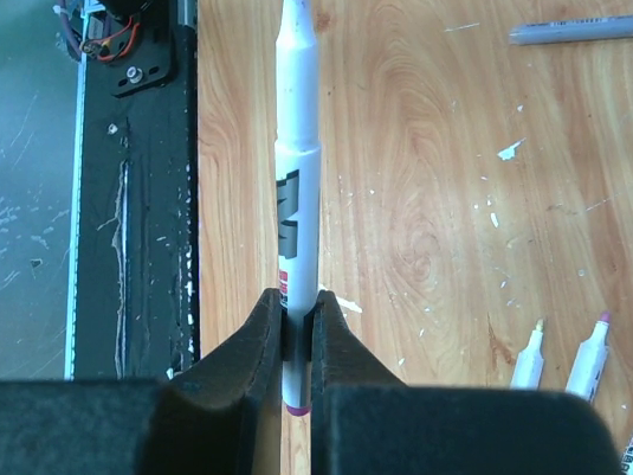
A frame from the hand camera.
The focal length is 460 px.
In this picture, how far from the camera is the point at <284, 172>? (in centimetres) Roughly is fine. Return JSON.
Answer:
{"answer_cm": 10}
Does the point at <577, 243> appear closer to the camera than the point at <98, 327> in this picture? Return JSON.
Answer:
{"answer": true}
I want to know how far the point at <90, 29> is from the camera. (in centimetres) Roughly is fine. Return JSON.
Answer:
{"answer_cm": 46}
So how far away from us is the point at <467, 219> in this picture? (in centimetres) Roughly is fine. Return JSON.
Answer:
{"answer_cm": 28}
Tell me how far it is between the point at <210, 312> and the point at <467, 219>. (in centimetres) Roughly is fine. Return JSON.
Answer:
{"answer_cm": 19}
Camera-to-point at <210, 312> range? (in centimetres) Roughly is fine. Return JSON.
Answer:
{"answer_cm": 34}
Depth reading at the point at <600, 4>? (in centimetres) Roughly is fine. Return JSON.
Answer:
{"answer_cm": 27}
